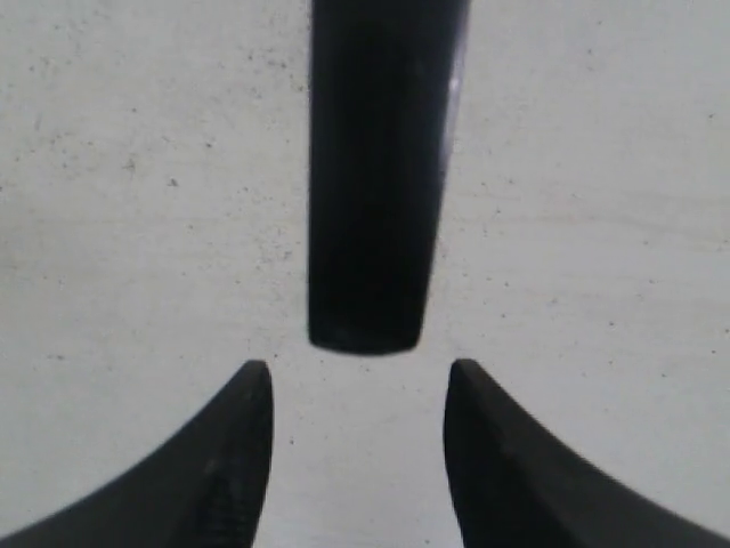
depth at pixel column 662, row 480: 203 mm
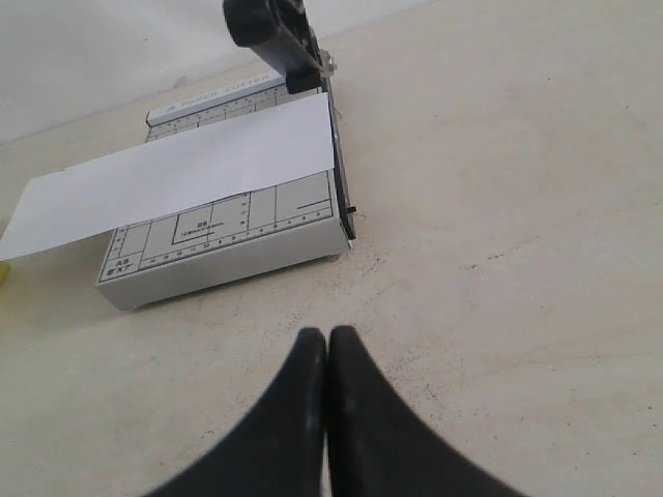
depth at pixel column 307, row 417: 79 mm
